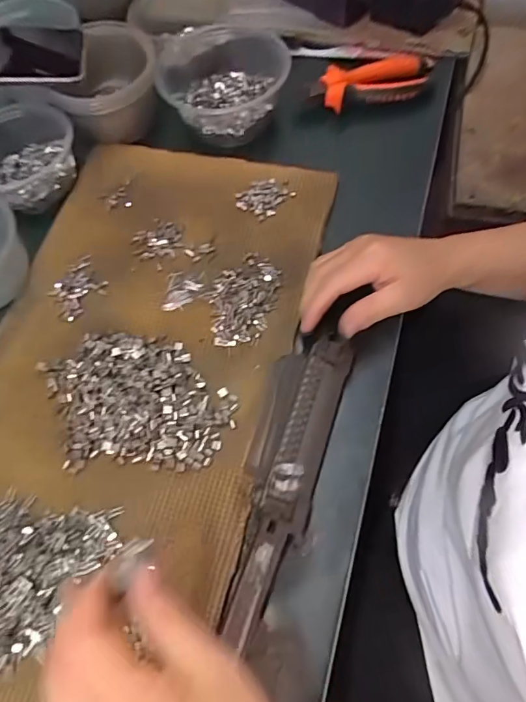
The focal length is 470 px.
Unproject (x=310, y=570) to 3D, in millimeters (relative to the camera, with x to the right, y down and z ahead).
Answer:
(33, 153, 329)

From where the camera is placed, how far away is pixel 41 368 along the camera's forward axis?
1.332 ft

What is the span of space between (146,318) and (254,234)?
127 mm

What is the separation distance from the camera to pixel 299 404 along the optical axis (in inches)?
14.05

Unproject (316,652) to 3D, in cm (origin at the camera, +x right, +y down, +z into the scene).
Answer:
(3.5, 19.8, 31.0)

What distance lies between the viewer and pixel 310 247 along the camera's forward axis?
43.5 centimetres

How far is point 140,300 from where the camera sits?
0.426 meters

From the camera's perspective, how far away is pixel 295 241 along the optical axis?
1.436 feet

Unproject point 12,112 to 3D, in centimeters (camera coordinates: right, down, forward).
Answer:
(-25.3, -24.0, 47.6)

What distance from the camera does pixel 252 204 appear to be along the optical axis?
457 millimetres

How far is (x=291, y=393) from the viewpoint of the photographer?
0.379 m

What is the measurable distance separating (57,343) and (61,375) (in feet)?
0.122

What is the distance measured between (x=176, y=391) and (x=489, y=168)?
38.8 centimetres

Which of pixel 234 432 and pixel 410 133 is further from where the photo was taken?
pixel 410 133

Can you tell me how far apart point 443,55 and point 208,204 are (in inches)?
12.53

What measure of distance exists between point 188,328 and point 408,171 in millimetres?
303

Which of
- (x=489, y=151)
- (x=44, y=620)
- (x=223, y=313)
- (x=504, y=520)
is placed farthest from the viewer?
(x=489, y=151)

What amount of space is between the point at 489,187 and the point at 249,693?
0.479 m

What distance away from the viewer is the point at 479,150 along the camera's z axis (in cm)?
49.7

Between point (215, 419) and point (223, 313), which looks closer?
point (215, 419)

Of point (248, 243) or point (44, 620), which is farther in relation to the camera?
point (248, 243)

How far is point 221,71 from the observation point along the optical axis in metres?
0.520

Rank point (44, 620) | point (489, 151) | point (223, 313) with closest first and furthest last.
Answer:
point (44, 620)
point (223, 313)
point (489, 151)
